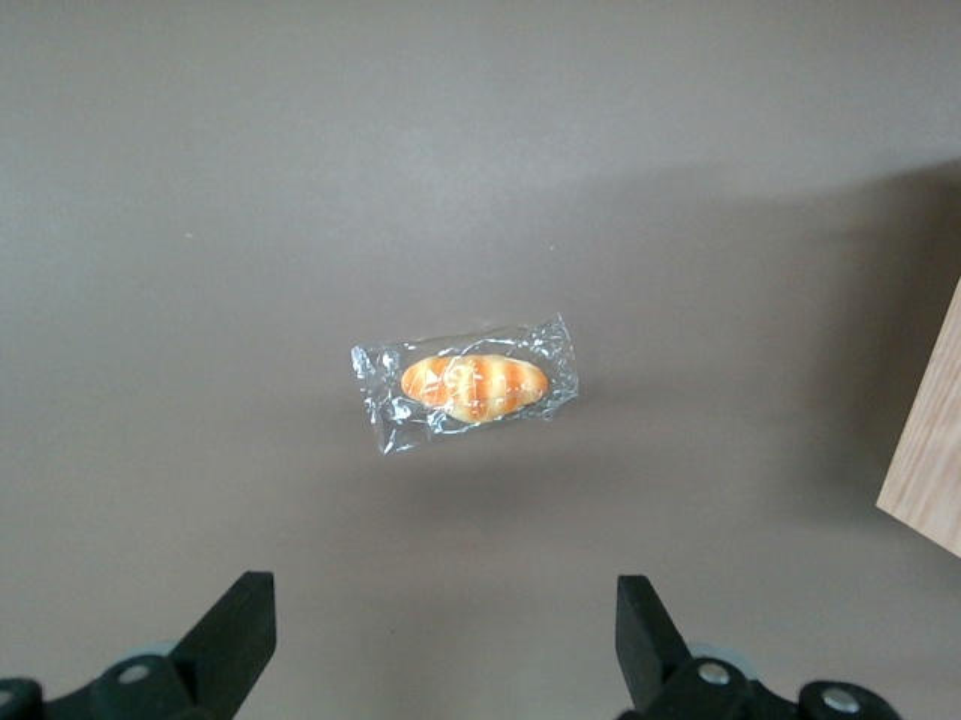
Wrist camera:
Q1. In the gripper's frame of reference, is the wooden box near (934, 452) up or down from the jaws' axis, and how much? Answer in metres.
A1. Move 0.055 m down.

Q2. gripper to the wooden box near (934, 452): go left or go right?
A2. For the wooden box near (934, 452), it's right.

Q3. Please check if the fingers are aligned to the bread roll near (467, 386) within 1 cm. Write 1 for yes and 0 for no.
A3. 0

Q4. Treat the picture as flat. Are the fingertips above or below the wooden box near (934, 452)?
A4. In the picture, the fingertips are below the wooden box near (934, 452).

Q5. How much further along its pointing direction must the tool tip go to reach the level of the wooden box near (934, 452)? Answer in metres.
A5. It's 0.263 m.

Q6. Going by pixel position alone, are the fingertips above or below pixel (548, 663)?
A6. The fingertips appear above pixel (548, 663) in the image.

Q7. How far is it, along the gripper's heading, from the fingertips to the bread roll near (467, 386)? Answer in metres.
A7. The bread roll near (467, 386) is 0.367 m ahead.

